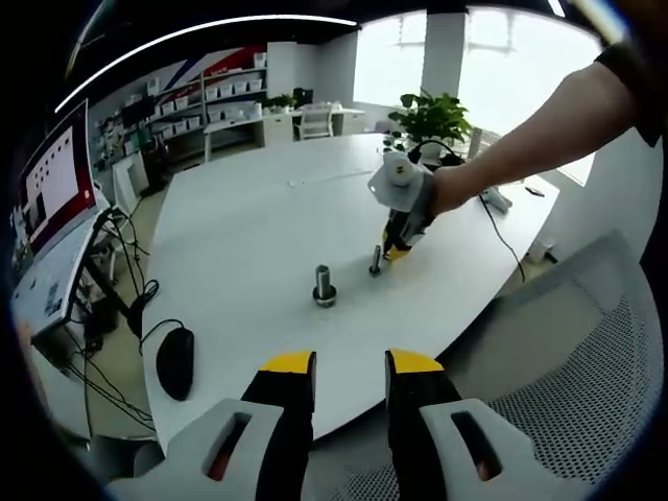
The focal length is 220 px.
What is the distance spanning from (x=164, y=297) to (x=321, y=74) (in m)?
5.18

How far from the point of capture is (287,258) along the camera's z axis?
1.350ft

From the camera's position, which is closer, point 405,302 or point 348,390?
point 348,390

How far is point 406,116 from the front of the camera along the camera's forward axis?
0.85 meters

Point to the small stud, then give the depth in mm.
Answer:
(375, 259), 377 mm

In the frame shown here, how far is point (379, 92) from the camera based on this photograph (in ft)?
9.65

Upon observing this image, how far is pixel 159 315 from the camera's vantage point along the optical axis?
27.7 centimetres

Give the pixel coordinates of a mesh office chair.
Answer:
(585, 355)

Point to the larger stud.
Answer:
(324, 285)

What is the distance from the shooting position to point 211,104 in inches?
117.39

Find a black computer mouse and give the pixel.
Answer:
[173, 361]

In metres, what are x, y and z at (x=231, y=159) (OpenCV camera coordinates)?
(-0.586, -0.486, 0.971)

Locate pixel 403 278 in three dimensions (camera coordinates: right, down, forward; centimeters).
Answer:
(10.9, 4.8, 38.4)

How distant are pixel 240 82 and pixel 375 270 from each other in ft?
15.52

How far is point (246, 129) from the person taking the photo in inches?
137.13

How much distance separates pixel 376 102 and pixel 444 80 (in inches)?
57.34

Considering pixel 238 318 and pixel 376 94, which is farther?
pixel 376 94

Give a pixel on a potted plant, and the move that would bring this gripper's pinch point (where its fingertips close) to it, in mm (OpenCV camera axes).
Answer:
(430, 117), offset (398, -656, 672)

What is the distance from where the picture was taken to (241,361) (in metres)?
0.25

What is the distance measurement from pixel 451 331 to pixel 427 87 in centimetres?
312.5

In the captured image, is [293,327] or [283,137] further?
[283,137]

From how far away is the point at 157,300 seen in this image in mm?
301
